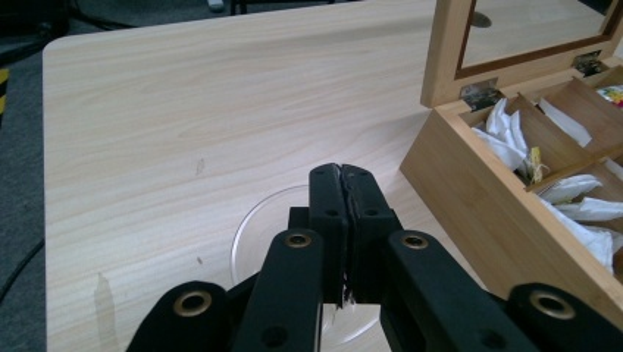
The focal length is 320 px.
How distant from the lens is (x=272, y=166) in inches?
10.83

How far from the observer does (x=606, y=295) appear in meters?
0.16

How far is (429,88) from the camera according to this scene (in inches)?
8.96

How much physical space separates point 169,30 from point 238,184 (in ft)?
0.78

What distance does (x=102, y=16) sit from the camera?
1453 millimetres

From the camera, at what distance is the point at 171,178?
0.847 feet

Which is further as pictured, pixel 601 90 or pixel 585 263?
pixel 601 90

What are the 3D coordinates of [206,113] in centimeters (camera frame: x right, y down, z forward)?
(-10.0, -6.0, 30.3)

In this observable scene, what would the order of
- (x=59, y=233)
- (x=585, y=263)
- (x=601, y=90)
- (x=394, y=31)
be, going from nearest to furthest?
(x=585, y=263) < (x=59, y=233) < (x=601, y=90) < (x=394, y=31)

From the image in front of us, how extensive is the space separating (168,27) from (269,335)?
16.53 inches

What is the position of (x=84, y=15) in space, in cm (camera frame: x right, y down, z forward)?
(-100.1, -71.0, 139.3)

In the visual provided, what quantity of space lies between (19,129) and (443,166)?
136.6cm

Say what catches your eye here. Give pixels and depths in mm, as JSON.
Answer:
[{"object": "box wall", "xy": [485, 191], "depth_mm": 209}, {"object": "white scrap", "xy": [506, 126], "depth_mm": 226}]

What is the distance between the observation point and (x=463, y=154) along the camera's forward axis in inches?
8.54

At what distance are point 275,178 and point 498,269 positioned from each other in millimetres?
178

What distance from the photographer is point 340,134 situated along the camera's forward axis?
1.004 ft

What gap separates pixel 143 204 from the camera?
24.2cm

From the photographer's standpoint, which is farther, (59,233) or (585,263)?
(59,233)
